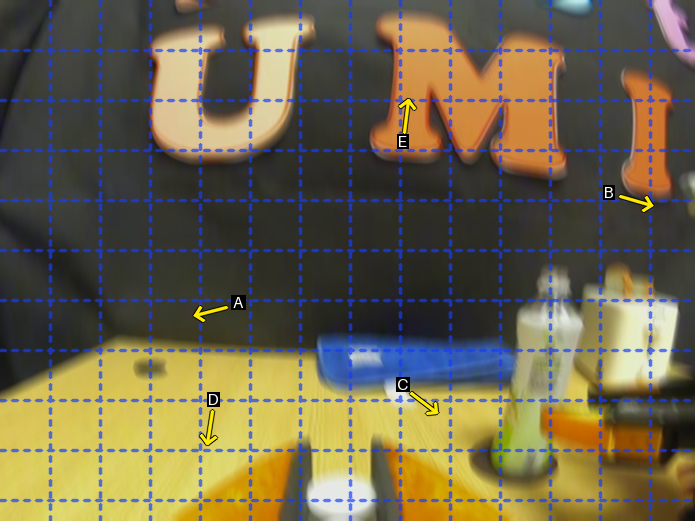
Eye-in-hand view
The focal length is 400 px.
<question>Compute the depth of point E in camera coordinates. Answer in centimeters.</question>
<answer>62</answer>
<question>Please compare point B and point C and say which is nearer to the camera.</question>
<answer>point C</answer>
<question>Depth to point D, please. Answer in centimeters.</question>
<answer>36</answer>
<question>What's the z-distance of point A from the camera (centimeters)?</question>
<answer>67</answer>
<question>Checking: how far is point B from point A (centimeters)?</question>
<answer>89</answer>
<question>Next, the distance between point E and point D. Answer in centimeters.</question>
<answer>65</answer>
